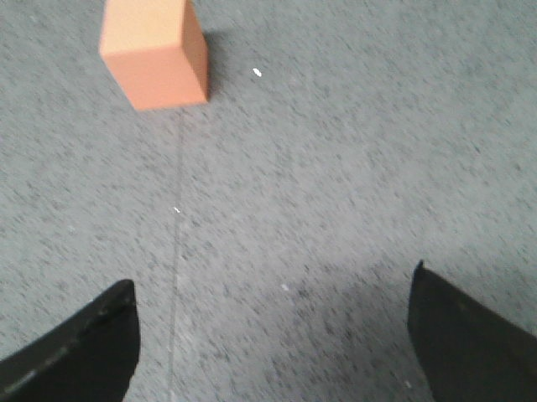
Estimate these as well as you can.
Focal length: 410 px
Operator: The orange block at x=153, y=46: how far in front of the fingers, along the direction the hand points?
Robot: 0.203m
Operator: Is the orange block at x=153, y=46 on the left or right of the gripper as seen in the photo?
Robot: Left
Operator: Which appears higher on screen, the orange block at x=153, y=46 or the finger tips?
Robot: The orange block at x=153, y=46
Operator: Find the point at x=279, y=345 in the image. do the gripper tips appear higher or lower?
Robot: Higher
